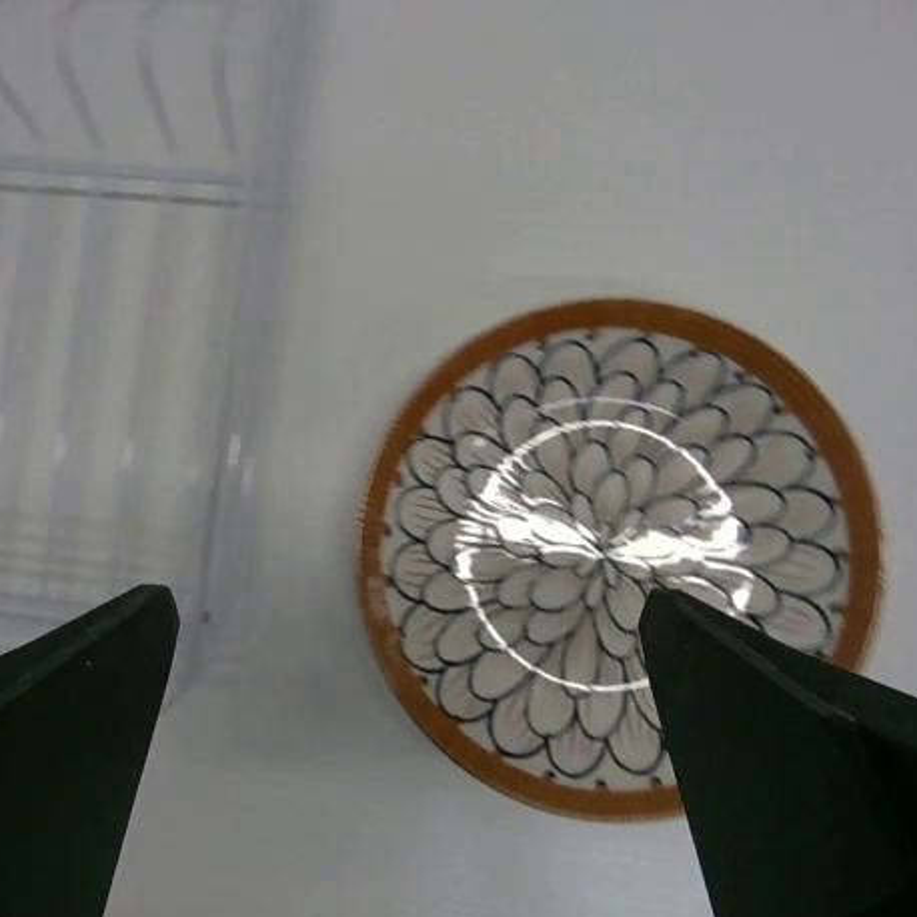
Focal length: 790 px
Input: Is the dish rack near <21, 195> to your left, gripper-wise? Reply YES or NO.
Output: YES
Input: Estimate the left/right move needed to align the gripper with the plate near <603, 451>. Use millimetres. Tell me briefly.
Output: Around 85 mm to the right.
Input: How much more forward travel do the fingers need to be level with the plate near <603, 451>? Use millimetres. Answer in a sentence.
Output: It's 153 mm.
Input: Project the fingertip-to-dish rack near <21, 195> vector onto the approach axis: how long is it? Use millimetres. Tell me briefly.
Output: 271 mm along the approach axis.
